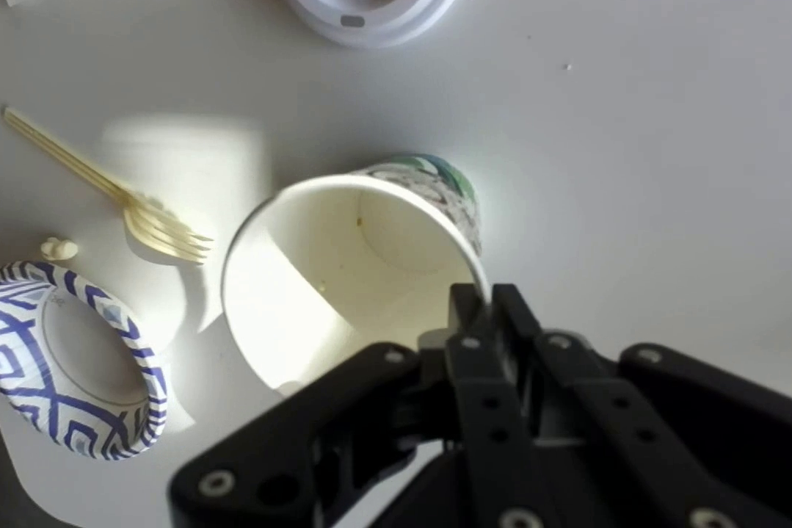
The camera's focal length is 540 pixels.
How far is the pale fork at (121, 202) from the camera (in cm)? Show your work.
Real size ≈ 15.1 cm
Edges: (6, 123), (204, 259)
Size in the image = sqrt((204 - 6)^2 + (259 - 123)^2) = 240 px
Depth = focal length * real size / size in the image = 540 * 15.1 / 240 = 34.0 cm
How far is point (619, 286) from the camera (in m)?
0.257
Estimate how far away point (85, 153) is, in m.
0.322
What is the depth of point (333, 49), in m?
0.253
